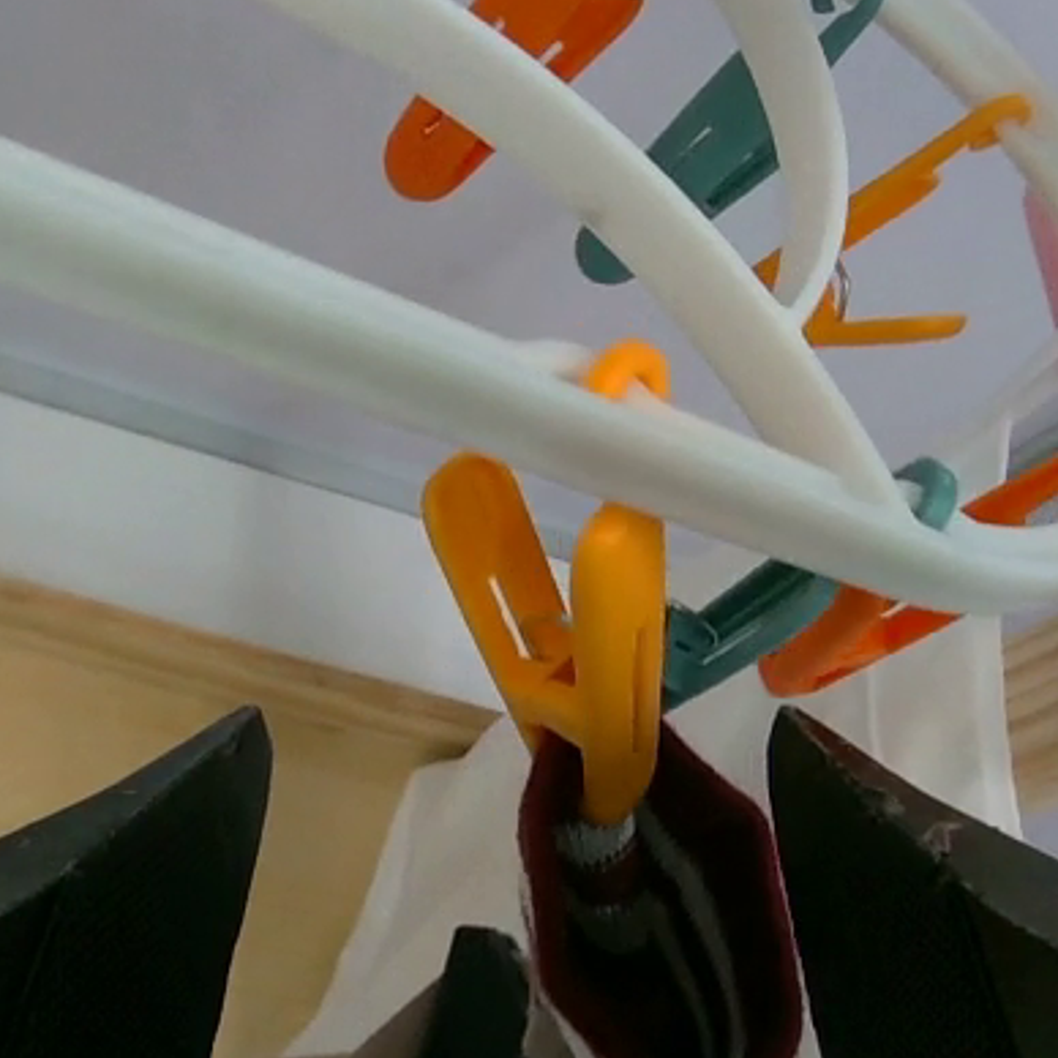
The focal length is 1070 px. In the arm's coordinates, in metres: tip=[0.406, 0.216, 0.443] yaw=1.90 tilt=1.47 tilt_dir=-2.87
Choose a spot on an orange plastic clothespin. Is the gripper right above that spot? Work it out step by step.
Orange plastic clothespin: pixel (887, 197)
Spot straight below the gripper: (513, 721)
Gap right in the picture: about 0.059 m
Gap up in the picture: about 0.109 m
Picture right, in the arm's axes = (cos(yaw), sin(yaw)) = (cos(1.90), sin(1.90)) = (-0.323, 0.946)
Picture up, in the arm's axes = (-sin(yaw), cos(yaw)) = (-0.946, -0.323)
Move = gap right * picture right + gap up * picture up = 0.059 * (-0.323, 0.946) + 0.109 * (-0.946, -0.323) = (-0.122, 0.021) m
New position = tip + move = (0.406, 0.216) + (-0.122, 0.021) = (0.284, 0.237) m
Length of the move = sqrt((-0.122)^2 + 0.021^2) = 0.124 m
Lined up (within 0.02 m)? 0.124 >= 0.02, so no
